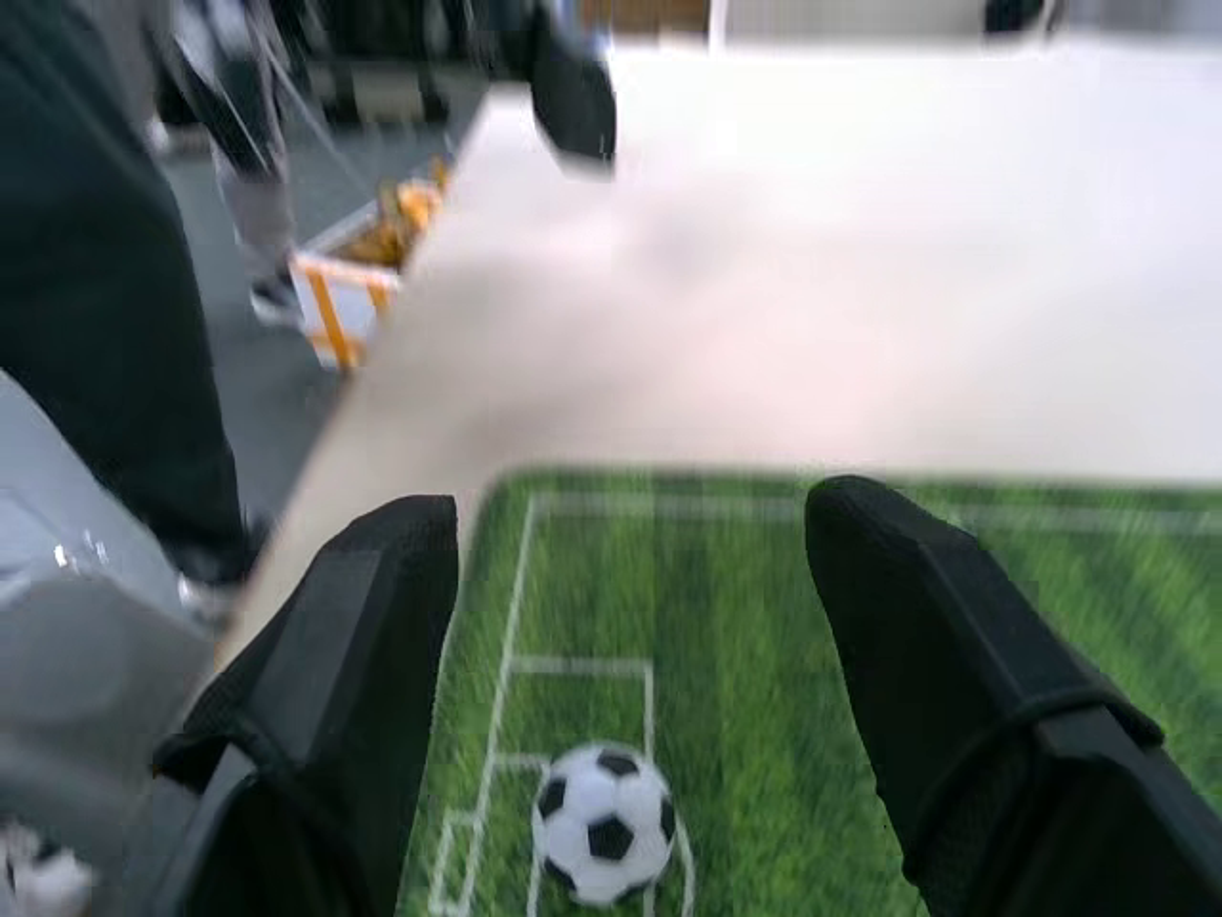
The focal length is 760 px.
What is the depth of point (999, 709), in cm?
6.1
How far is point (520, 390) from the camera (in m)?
0.243
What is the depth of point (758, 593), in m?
0.176
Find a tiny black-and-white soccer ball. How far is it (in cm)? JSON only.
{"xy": [604, 810], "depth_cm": 13.9}
